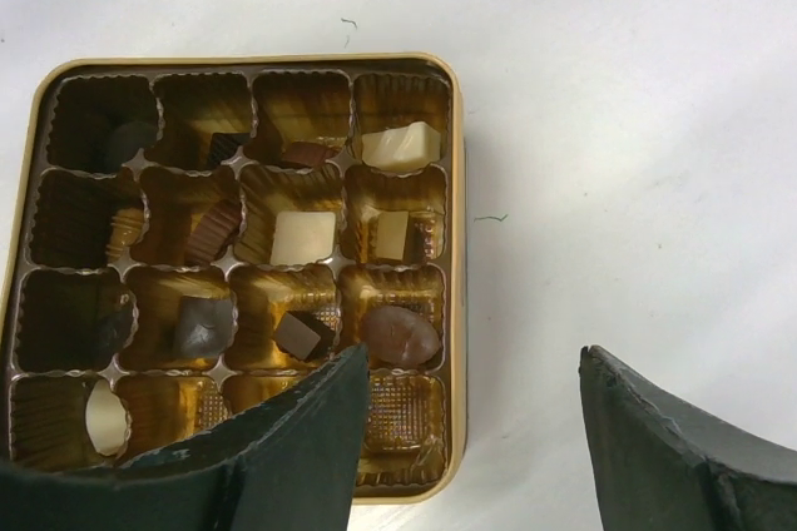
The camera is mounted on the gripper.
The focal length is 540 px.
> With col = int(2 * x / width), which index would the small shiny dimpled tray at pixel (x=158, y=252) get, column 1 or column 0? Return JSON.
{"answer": "column 0"}
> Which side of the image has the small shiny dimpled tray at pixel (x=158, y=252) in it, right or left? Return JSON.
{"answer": "left"}
